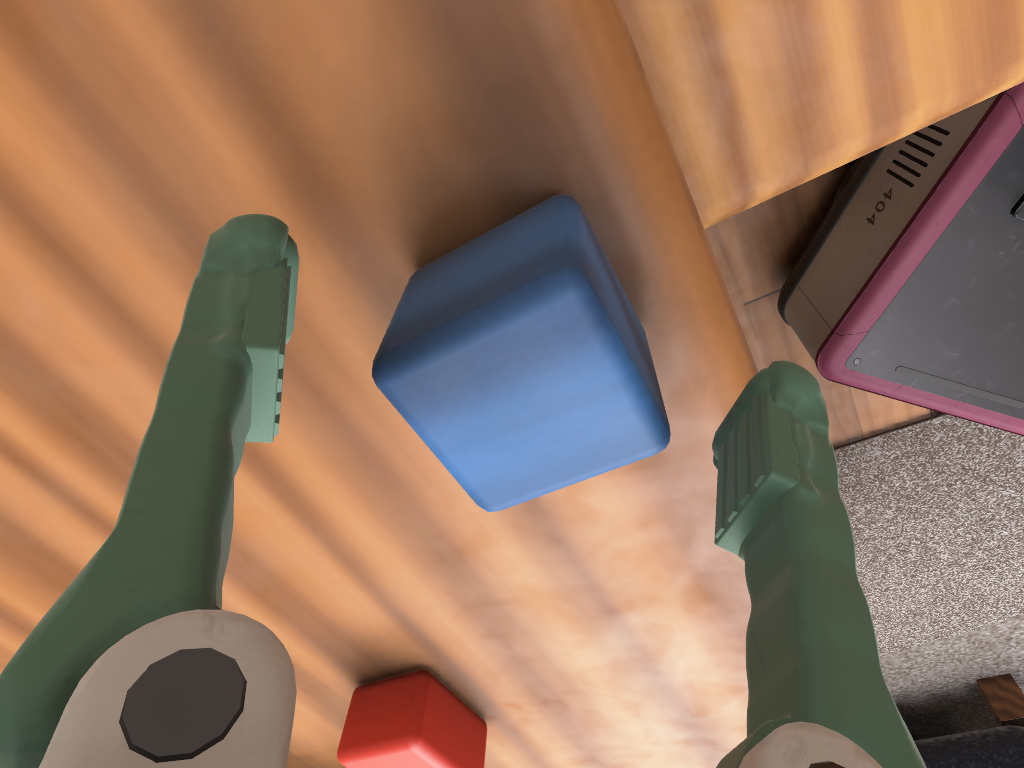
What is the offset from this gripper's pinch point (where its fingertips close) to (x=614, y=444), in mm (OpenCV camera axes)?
(19, 22, -9)

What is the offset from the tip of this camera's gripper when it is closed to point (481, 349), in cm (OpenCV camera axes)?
(-0.9, 0.2, -2.1)

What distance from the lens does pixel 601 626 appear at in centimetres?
25.1

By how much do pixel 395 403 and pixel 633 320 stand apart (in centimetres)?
6.3

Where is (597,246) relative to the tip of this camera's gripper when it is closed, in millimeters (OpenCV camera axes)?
(17, -24, 5)

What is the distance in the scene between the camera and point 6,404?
7.69 inches

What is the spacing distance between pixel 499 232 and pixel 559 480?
60 mm

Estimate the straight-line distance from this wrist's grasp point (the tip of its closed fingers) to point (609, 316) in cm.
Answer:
2.7

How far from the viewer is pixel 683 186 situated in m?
0.158

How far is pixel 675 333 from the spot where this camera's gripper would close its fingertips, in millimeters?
54

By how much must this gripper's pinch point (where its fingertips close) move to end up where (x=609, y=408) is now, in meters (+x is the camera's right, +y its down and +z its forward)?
(0.017, 0.014, -0.014)

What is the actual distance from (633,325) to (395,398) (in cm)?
6.0

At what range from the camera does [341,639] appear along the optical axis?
0.267m

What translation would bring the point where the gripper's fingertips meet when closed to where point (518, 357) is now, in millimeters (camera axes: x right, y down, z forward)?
(-2, 4, -20)

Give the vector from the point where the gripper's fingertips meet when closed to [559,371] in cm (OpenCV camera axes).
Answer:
(0.6, 0.7, -1.9)

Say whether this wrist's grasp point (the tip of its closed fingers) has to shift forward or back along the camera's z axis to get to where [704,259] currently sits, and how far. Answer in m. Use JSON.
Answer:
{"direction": "forward", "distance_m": 0.028}

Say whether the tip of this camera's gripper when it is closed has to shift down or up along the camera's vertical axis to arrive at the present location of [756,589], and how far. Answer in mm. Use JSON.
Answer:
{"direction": "down", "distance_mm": 45}

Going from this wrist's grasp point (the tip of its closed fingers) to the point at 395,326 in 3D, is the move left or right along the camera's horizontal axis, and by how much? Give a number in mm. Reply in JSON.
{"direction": "left", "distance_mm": 29}

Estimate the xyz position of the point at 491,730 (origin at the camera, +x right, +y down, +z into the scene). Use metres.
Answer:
(-0.011, 0.181, 0.310)

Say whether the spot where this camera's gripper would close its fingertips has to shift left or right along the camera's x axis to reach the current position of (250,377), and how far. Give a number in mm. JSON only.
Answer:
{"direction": "left", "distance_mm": 44}
